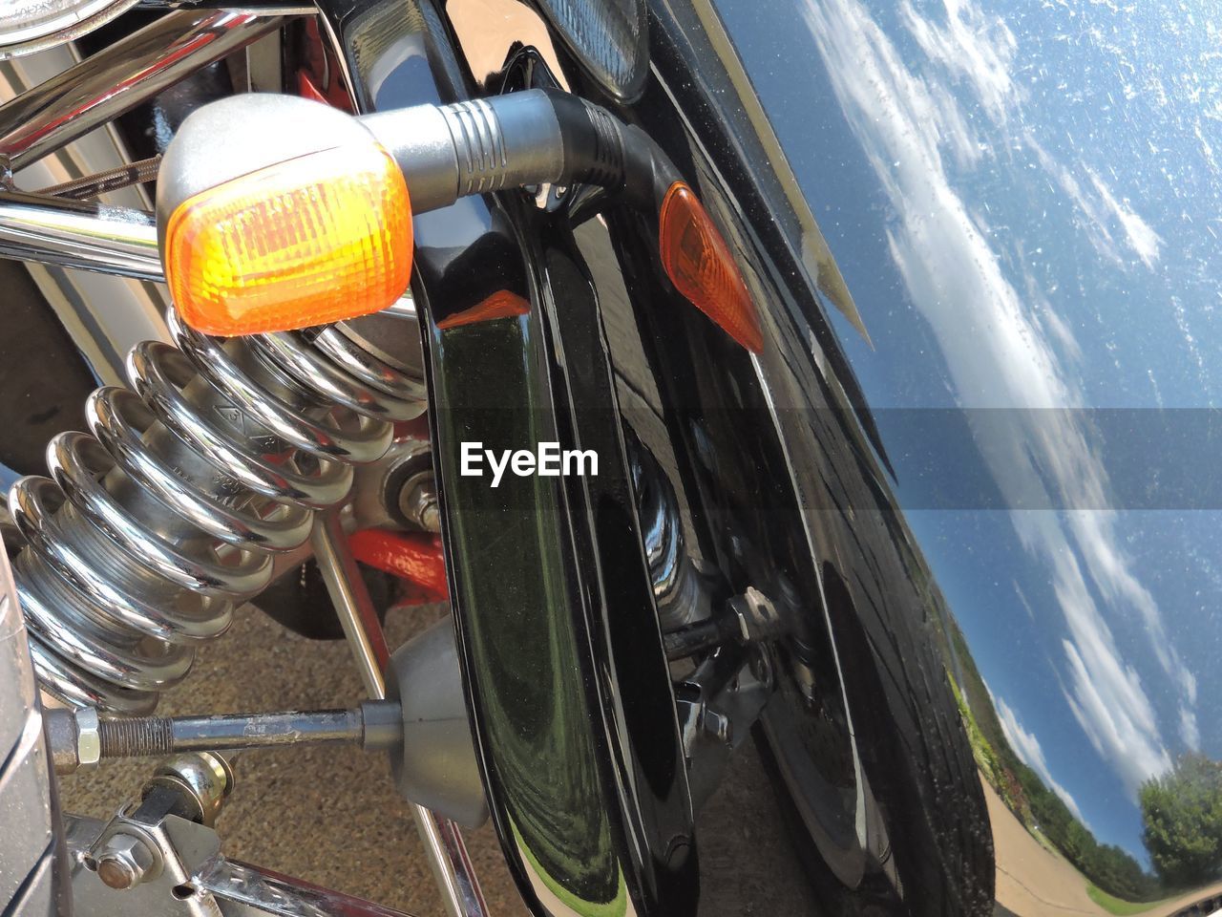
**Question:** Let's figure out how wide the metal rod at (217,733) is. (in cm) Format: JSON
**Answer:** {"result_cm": 1.3}

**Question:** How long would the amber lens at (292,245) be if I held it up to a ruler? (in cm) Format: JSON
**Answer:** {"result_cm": 7.0}

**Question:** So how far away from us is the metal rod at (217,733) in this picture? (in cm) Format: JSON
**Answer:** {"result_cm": 74.5}

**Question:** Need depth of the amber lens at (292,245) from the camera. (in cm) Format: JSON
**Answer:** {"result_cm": 53.9}

